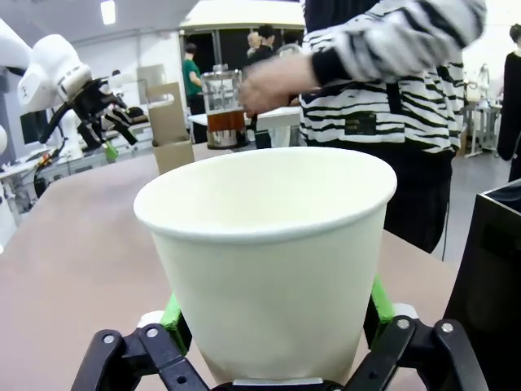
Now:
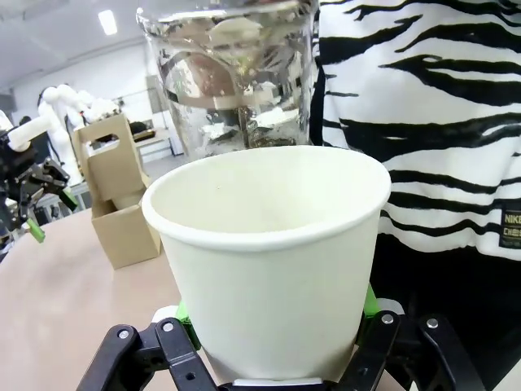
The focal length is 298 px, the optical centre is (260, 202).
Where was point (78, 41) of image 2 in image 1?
[77, 28]
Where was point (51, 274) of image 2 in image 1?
[104, 195]
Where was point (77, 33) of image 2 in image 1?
[78, 20]
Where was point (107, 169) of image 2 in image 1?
[162, 119]
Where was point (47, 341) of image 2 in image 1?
[121, 222]
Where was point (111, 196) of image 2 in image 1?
[161, 139]
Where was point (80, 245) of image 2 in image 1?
[124, 180]
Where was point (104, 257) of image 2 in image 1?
hidden
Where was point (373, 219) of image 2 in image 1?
on the gripper
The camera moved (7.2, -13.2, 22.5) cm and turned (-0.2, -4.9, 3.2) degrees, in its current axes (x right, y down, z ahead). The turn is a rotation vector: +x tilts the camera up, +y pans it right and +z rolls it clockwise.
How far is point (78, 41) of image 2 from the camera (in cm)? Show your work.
Match in image 1: (77, 28)
Lens distortion: too large to triangulate
Estimated depth: about 372.9 cm
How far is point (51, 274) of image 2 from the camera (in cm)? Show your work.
Match in image 1: (104, 195)
Lens distortion: too large to triangulate
Estimated depth: about 44.0 cm
